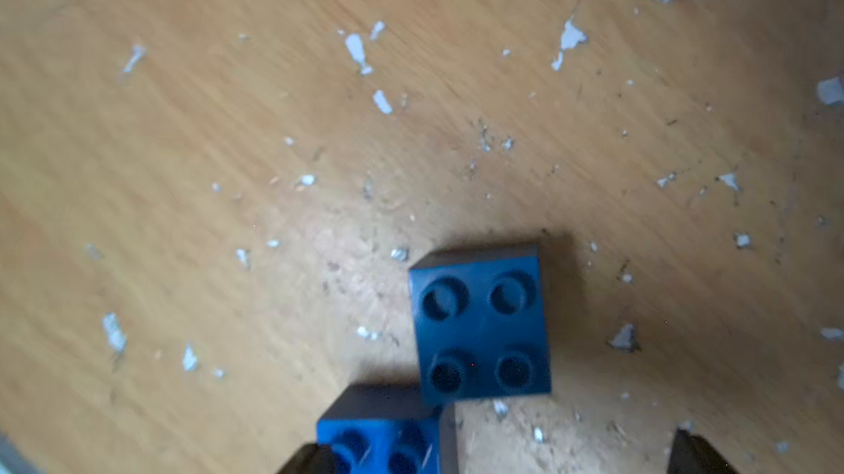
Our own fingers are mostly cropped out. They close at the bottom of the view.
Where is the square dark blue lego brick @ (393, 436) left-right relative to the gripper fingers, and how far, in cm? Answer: left by 2.4
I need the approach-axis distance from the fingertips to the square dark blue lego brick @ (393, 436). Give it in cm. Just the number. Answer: 1.8
